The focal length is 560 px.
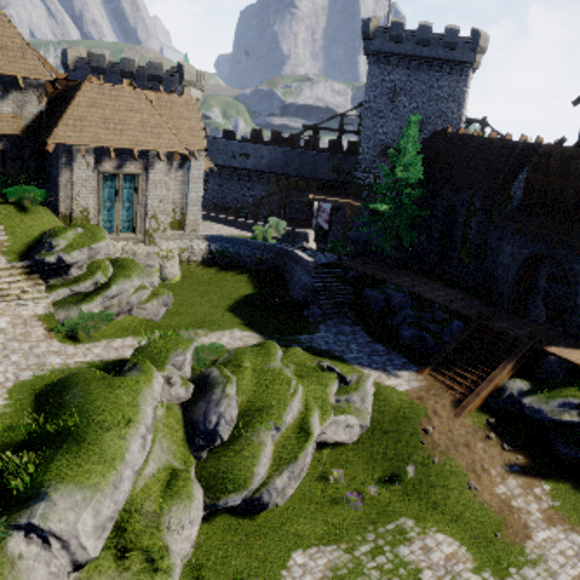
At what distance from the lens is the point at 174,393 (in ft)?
67.8

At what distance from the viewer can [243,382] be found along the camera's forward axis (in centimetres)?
2217

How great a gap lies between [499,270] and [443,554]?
15.7 meters

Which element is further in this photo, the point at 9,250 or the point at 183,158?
the point at 183,158

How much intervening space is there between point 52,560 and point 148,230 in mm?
21896

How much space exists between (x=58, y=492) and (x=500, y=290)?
2209cm

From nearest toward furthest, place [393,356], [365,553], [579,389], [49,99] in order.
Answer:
[365,553] → [579,389] → [393,356] → [49,99]

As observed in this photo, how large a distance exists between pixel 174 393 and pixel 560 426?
15046 millimetres

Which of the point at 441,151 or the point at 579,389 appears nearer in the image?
the point at 579,389

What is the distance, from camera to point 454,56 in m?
48.4

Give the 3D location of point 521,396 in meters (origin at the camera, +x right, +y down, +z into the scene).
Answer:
(9.78, 4.46, 22.50)

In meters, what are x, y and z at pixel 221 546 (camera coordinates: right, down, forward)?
(-1.86, 7.53, 17.78)

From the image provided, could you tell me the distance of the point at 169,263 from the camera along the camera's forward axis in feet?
114

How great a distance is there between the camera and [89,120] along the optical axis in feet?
101

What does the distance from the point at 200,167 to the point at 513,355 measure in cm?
2340

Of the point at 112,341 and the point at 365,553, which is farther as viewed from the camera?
the point at 112,341

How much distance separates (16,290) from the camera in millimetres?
26119

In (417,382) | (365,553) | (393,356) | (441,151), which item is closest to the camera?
(365,553)

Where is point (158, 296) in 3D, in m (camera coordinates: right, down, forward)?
(-6.06, 0.16, 28.21)

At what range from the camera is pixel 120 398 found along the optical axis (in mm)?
17865

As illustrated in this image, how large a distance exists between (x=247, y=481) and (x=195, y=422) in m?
2.91

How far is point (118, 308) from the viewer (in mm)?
26768

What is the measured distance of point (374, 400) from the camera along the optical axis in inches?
924
